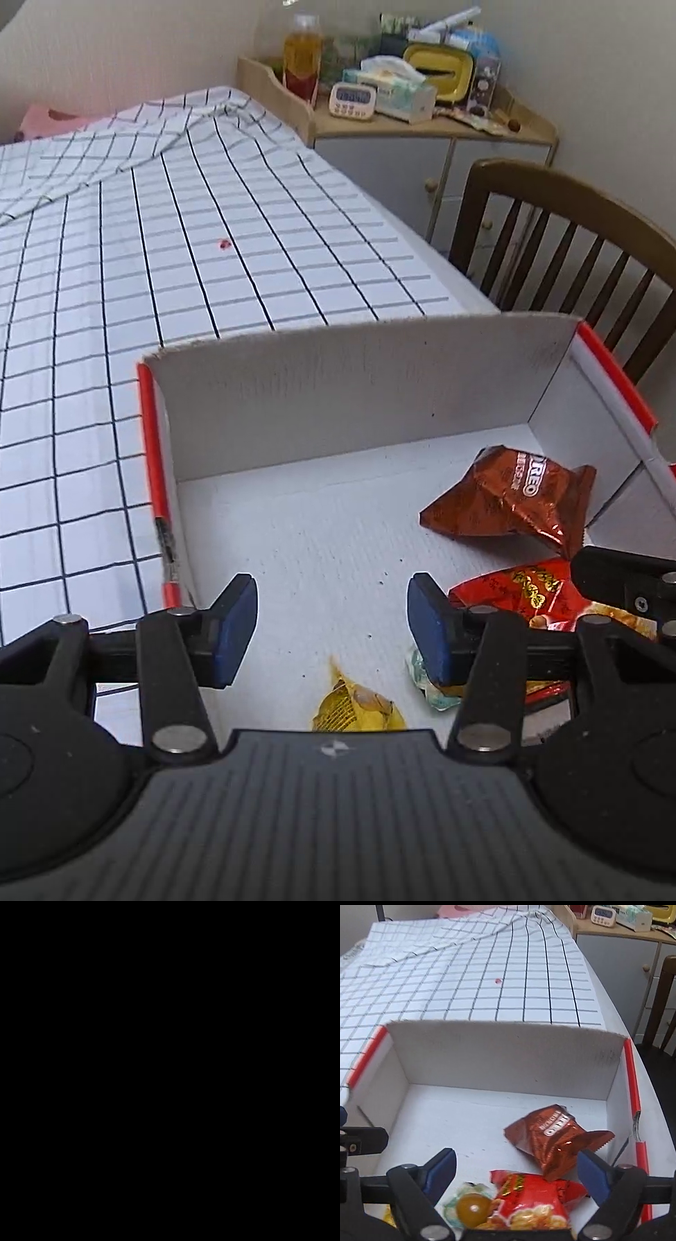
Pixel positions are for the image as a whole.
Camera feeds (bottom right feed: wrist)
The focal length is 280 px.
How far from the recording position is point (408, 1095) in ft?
1.212

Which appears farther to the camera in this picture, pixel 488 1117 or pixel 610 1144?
pixel 488 1117

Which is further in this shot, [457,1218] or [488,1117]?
[488,1117]

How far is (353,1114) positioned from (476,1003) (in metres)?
0.334

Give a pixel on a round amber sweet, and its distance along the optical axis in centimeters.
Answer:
[474, 1207], 23.8 centimeters

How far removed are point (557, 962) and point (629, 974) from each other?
0.368 m

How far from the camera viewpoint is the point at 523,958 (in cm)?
64.7

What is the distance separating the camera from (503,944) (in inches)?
28.34

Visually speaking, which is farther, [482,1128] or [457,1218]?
[482,1128]

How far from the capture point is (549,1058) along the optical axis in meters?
0.312

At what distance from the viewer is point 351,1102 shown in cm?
25.0

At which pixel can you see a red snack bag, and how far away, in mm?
(531,1200), 205 mm

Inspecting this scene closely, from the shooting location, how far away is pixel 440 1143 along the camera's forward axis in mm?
320

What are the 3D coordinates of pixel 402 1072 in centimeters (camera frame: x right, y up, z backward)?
(-14.5, 0.2, -35.9)

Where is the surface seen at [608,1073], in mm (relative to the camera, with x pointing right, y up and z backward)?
(118, 1, -308)

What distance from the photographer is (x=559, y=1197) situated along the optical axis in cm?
21.0

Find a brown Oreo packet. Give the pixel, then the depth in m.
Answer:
(553,1134), 0.257 m

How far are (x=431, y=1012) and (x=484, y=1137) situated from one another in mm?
293

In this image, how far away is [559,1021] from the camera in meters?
0.466

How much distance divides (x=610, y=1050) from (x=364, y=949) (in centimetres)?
90.1

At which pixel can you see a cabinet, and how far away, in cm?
(642, 945), 75.4 cm
